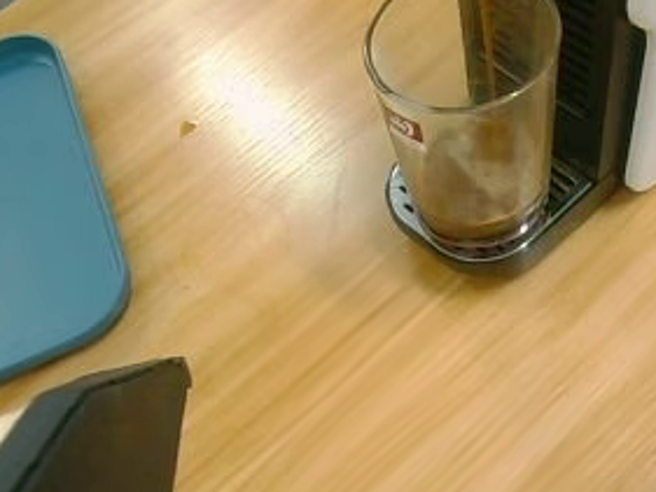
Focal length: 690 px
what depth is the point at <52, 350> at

approx. 36.0 centimetres

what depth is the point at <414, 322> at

approx. 32.9 centimetres

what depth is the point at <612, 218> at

approx. 33.5 centimetres

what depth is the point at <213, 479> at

approx. 30.8 centimetres

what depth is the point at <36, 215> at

approx. 42.7 centimetres

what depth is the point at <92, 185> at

approx. 43.1 centimetres

